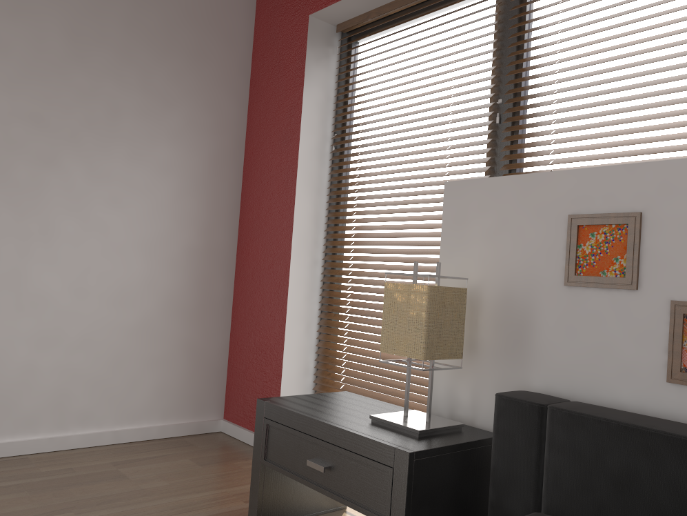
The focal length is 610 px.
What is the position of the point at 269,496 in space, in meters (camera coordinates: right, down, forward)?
(-0.25, 0.79, 2.03)

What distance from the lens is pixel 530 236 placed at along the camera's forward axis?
1.82 metres

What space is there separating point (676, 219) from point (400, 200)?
1.29 meters

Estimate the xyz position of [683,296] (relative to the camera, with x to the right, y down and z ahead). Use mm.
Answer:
(827, 95, 1485)

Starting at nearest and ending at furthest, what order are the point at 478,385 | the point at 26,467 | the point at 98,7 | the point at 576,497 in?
the point at 576,497 < the point at 478,385 < the point at 26,467 < the point at 98,7

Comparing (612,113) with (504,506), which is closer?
(504,506)

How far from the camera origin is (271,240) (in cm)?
303

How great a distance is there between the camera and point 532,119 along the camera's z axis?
7.34 ft

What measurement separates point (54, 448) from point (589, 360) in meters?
2.26

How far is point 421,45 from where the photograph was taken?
2694 millimetres

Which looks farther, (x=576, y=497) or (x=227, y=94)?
(x=227, y=94)

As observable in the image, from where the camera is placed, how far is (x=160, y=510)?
6.95ft

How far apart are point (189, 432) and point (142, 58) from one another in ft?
6.08

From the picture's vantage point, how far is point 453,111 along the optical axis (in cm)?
246

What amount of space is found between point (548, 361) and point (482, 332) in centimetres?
24

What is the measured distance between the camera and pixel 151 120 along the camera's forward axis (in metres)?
2.96

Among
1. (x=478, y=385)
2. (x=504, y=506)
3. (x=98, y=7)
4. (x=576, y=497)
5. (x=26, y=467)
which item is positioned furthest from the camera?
(x=98, y=7)

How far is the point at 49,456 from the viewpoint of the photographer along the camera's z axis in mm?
2611

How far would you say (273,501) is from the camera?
2.05 metres

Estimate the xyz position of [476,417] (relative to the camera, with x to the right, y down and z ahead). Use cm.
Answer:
(42, 50, 191)

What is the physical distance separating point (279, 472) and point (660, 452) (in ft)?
3.96

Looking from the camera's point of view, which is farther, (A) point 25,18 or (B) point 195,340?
(B) point 195,340

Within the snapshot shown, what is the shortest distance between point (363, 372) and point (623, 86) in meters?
1.55
